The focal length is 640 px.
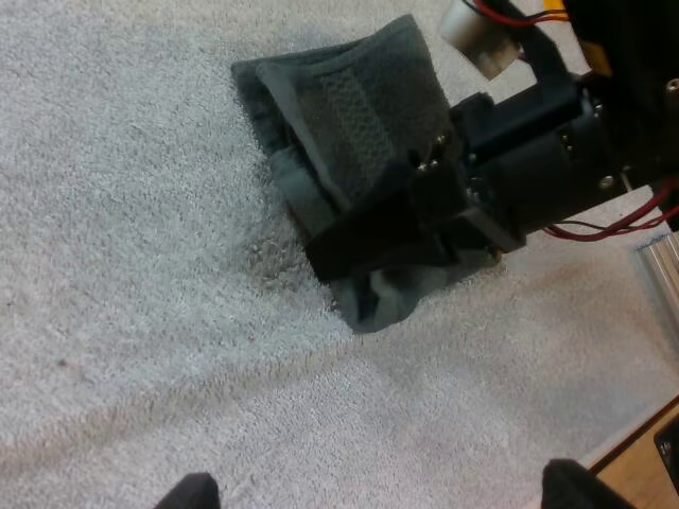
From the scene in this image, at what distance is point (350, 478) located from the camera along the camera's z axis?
351 millimetres

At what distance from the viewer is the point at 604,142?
24.3 centimetres

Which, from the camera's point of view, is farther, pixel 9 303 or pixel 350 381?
pixel 350 381

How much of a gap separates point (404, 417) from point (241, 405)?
0.107 metres

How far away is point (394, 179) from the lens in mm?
251

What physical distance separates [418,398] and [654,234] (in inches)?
14.77

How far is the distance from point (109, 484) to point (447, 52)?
406 millimetres

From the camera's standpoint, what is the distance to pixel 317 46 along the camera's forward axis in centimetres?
43.7

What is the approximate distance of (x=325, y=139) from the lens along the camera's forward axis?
1.290 ft

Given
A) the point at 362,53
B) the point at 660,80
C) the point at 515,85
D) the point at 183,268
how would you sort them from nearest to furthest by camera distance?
the point at 660,80 → the point at 183,268 → the point at 362,53 → the point at 515,85

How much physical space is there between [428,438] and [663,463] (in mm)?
251

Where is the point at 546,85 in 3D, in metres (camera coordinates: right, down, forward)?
(0.076, -0.072, 0.257)

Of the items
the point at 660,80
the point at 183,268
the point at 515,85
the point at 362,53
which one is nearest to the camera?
the point at 660,80

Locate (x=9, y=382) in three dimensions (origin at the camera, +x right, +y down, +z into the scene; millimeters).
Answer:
(-142, 48, 269)

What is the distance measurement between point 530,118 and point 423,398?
0.203 metres

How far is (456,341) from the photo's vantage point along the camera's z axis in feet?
1.420

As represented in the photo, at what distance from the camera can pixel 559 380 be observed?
485 mm

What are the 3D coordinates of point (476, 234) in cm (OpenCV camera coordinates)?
(4.8, -1.2, 25.1)

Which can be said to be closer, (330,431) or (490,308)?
(330,431)

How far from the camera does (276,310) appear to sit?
1.167ft

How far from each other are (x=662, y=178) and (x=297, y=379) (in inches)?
7.99

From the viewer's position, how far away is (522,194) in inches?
10.42

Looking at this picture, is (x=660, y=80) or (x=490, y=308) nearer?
(x=660, y=80)
